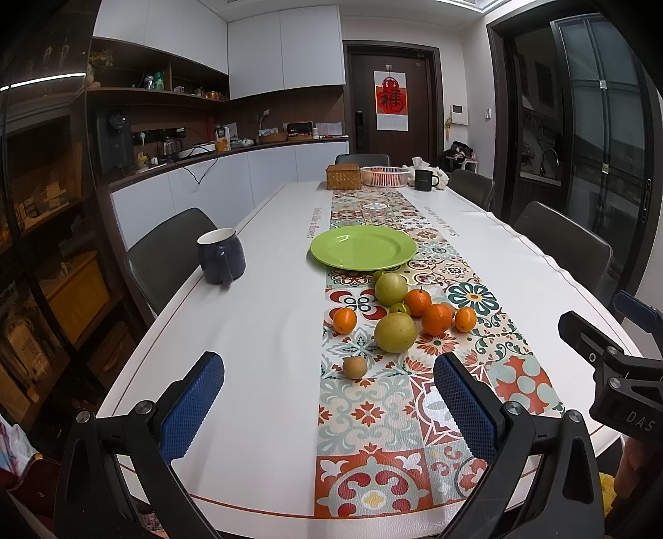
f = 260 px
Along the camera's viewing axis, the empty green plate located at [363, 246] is 53.6 cm out.
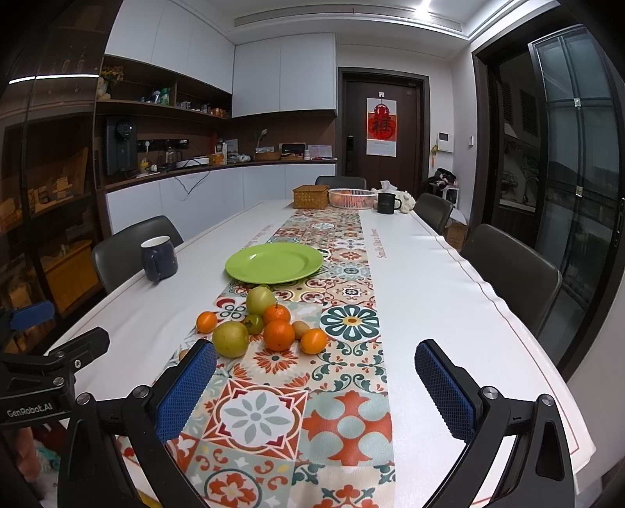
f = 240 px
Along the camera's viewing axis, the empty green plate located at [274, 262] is 55.0 cm out.
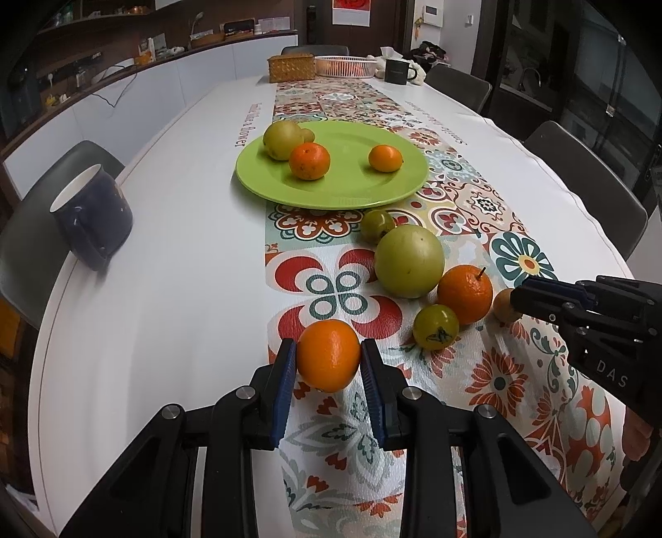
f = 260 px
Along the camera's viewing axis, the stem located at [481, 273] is 14.2 cm out.
